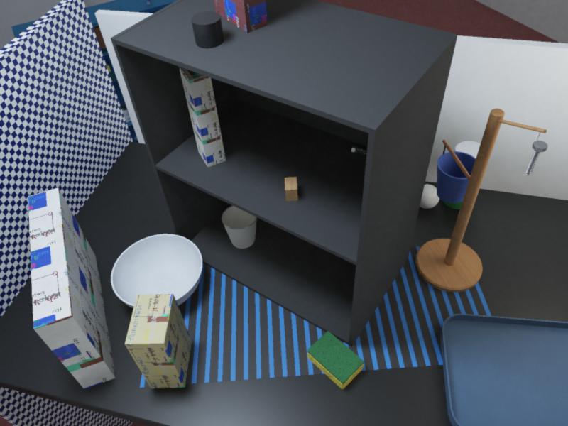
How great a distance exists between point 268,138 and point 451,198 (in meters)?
0.370

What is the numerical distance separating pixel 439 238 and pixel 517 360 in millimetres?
293

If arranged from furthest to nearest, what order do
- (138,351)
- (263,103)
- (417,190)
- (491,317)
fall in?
(263,103), (491,317), (417,190), (138,351)

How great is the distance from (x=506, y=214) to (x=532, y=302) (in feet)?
0.782

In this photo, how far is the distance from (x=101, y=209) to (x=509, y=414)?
979 millimetres

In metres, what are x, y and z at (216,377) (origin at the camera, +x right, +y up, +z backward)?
(-0.123, -0.301, -0.892)

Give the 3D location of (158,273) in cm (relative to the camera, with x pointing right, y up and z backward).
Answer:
(-27.1, -13.1, -105.4)

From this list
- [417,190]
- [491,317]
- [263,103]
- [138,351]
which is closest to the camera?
[138,351]

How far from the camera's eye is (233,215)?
1084 mm

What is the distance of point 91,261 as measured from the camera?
1034mm

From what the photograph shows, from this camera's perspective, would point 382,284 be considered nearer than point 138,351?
No

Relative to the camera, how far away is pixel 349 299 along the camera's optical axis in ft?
3.220

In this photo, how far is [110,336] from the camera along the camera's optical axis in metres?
0.962

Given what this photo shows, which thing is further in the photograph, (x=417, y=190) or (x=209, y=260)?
(x=209, y=260)

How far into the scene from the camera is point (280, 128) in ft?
3.179

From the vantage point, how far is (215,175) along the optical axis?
882mm

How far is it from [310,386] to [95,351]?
1.239 ft

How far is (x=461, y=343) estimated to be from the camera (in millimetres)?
909

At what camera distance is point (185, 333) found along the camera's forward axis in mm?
898

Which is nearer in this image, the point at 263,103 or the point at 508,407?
the point at 508,407

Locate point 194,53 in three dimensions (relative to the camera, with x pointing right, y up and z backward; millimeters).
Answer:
(-127, 225, -686)

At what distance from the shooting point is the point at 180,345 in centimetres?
86.0

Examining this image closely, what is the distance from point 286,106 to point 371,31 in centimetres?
29.9
